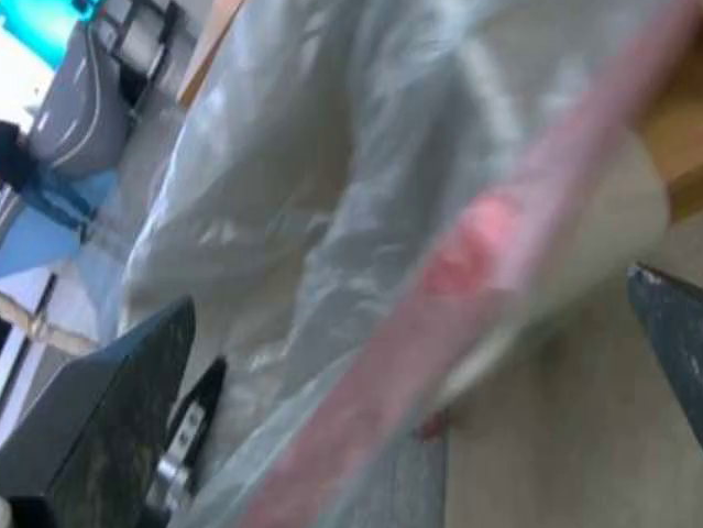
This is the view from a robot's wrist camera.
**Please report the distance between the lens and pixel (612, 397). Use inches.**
~20.9 inches

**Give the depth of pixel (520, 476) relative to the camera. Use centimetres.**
~58.4 centimetres

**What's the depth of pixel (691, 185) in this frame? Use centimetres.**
~51.7 centimetres

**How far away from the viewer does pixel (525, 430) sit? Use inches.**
~23.6 inches

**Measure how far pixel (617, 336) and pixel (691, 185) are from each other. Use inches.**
~5.3 inches

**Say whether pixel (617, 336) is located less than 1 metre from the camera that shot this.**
yes

